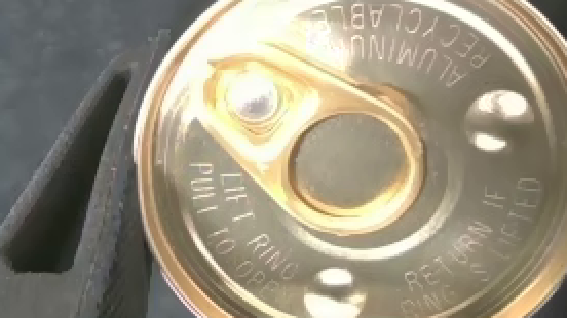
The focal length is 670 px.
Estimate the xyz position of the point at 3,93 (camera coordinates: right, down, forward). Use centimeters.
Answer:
(-5.7, -1.3, 13.6)

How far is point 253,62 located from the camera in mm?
98

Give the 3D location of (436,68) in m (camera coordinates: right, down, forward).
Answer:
(0.023, -0.013, 0.097)

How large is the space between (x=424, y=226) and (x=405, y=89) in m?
0.02

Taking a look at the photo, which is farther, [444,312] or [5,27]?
[5,27]

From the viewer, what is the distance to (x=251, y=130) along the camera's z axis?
10.0cm

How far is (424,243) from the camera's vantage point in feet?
0.34

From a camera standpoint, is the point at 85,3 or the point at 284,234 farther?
the point at 85,3

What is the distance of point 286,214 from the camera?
103 millimetres

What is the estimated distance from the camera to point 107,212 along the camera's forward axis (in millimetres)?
94

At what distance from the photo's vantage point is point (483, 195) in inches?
3.98

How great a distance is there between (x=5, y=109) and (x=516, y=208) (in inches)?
3.97

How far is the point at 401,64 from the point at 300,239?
3.0 centimetres

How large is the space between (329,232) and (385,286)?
0.01 m

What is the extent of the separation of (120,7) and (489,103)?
0.237 feet

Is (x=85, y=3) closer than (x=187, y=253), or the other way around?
(x=187, y=253)

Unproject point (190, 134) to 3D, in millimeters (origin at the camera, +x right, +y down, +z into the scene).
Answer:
(-14, -4, 101)

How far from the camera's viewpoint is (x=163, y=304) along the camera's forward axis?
0.16 m

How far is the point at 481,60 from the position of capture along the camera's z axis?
0.10 m

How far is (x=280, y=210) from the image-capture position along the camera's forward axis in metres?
0.10
